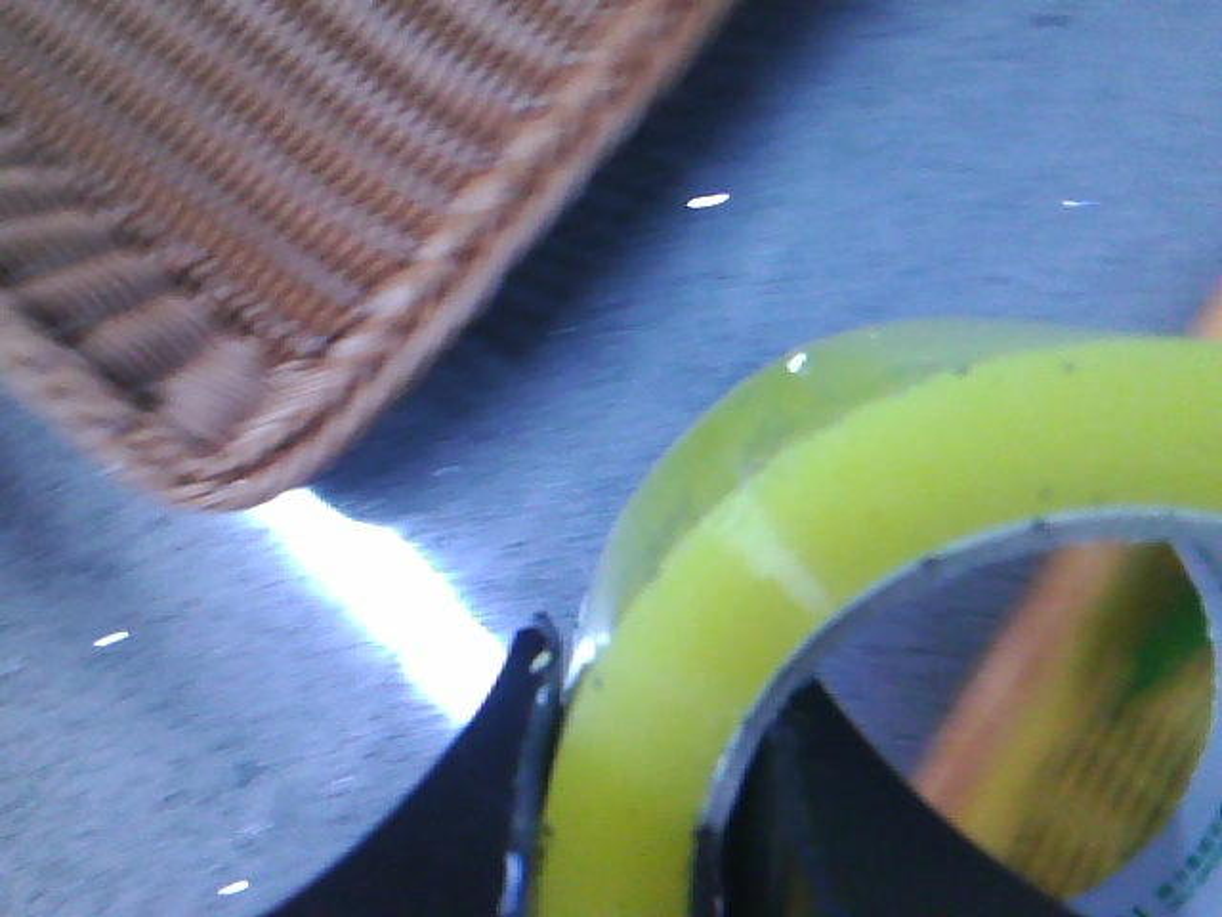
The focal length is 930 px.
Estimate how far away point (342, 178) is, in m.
0.287
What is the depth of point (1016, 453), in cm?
8.2
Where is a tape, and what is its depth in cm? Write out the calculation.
Location: (898, 444)
Opposite edges: (554, 764), (1136, 337)
Apparent size = sqrt((1136 - 554)^2 + (764 - 337)^2) = 722 px
Physical size ≈ 6.3 cm
Depth = focal length * physical size / apparent size = 930 * 6.3 / 722 = 8.1 cm
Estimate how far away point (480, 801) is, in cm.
8.1
